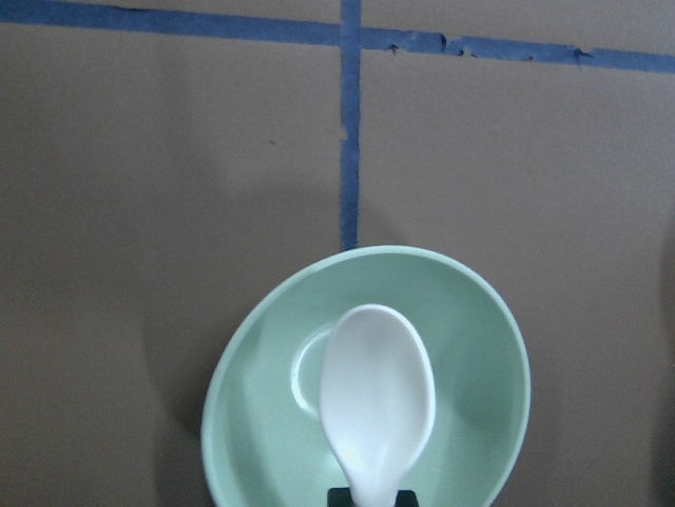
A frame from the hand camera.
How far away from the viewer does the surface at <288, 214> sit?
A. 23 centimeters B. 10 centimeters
A.
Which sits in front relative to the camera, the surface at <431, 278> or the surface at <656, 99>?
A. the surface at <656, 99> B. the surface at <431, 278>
B.
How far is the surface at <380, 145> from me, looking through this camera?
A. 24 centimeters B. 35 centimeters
A.
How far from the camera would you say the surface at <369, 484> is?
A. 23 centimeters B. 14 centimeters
B.
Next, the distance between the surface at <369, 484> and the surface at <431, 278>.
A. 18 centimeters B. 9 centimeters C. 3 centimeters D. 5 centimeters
B.
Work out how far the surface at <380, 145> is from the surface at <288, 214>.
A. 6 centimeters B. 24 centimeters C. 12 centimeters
A.
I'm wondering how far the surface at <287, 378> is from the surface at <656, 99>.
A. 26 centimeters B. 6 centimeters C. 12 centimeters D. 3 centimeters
A.
